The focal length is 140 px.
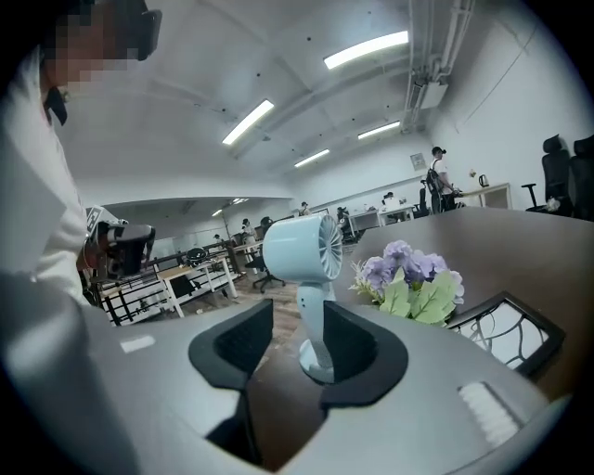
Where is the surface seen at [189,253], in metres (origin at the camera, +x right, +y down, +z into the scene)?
(-1.669, 0.346, 1.855)

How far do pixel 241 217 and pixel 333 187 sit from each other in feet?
14.846

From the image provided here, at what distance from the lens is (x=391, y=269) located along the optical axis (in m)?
0.193

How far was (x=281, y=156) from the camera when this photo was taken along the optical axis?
15.619 ft

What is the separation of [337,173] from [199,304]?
19.376 ft

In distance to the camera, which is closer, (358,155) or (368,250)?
(368,250)

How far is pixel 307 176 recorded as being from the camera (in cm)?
585.6

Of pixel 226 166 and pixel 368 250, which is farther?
pixel 226 166

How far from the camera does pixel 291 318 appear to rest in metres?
1.361

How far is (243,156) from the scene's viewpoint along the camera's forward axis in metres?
3.950

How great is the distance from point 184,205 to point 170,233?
1.338 meters

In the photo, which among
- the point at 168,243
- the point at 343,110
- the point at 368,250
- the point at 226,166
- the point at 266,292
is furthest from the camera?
the point at 168,243

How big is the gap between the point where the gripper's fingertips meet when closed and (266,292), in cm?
234.0

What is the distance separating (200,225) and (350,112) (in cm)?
694.7

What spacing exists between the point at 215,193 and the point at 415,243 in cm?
393.0

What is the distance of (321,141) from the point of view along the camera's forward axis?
421.2 cm

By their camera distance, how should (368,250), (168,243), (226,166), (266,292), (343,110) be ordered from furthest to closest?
1. (168,243)
2. (226,166)
3. (343,110)
4. (266,292)
5. (368,250)

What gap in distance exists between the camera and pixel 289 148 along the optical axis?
14.364ft

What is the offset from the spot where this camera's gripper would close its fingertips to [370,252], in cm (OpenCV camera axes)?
(29.5, 3.1, 40.4)

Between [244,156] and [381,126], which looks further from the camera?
[244,156]

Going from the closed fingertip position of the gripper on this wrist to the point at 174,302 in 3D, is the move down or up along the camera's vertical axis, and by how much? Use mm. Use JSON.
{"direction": "down", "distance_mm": 889}

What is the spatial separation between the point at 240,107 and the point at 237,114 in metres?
0.231

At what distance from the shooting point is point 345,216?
474.8 cm

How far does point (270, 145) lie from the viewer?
12.961 ft

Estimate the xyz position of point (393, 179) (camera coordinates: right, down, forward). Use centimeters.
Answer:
(344.5, -185.6, 425.9)

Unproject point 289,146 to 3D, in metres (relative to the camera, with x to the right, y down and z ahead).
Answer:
(-0.267, -2.782, 4.153)

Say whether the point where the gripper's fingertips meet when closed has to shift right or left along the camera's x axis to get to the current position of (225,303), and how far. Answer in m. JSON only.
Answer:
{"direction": "left", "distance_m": 1.169}
